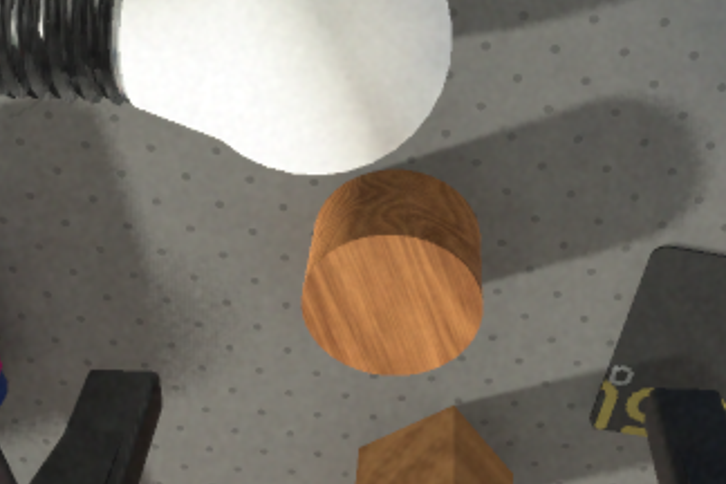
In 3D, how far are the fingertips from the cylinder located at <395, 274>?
0.046 m

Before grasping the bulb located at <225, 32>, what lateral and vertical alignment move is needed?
0.026 m to the left, 0.046 m up

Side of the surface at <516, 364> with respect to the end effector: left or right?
Right

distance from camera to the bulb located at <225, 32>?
0.154 m

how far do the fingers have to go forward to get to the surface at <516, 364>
0.066 m

